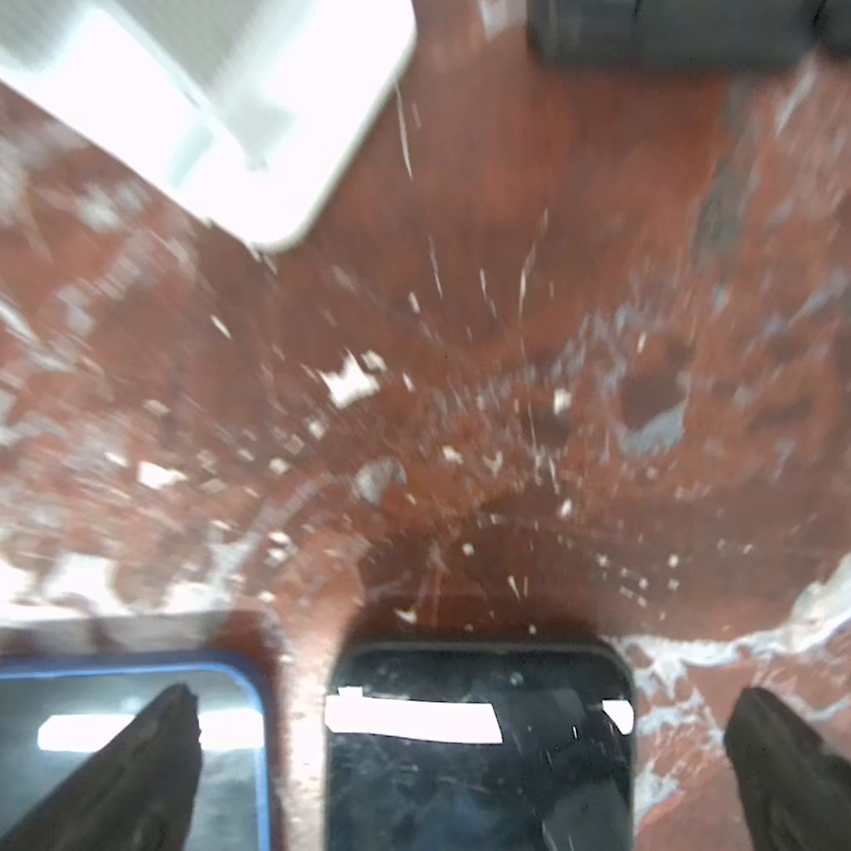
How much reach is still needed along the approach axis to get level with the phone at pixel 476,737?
0.9 inches.
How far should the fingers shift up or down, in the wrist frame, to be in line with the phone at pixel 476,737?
1.6 inches down.
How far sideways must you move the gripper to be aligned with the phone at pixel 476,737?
0.1 inches to the right.
